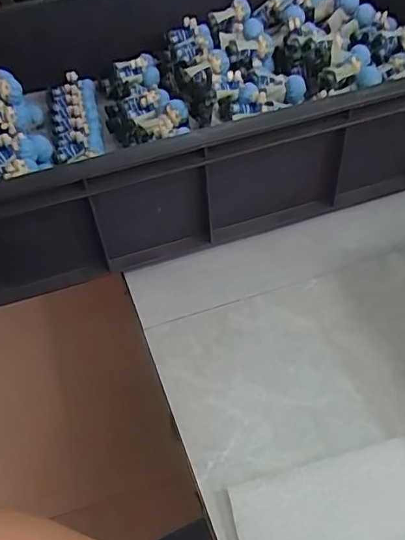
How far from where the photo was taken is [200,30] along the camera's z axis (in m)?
0.73

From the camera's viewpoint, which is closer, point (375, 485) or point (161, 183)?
point (375, 485)

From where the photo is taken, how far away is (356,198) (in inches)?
21.31

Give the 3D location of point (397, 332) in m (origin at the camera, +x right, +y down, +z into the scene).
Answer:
(0.167, 0.056, 0.417)

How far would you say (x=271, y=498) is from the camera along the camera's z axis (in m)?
0.31

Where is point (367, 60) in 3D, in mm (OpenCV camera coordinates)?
(190, -234, 616)

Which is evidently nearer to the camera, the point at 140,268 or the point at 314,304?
the point at 314,304

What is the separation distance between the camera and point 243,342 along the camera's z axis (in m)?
0.42

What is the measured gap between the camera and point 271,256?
19.30 inches

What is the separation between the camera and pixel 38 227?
416mm

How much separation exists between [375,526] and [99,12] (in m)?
0.68

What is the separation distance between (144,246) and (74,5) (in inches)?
14.62

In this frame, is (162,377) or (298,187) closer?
(162,377)

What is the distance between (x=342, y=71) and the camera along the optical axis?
1.951 ft

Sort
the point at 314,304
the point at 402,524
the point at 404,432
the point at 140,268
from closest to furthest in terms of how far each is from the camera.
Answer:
the point at 402,524 < the point at 404,432 < the point at 314,304 < the point at 140,268

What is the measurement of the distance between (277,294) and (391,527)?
219 millimetres

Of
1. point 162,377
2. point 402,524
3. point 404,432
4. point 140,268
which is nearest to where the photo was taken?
point 402,524

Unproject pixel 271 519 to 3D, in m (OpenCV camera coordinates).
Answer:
(0.045, 0.164, 0.299)

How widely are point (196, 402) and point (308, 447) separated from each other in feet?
0.30

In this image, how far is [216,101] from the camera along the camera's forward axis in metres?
0.56

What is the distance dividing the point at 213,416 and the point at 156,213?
0.19 metres

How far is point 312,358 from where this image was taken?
0.40 meters
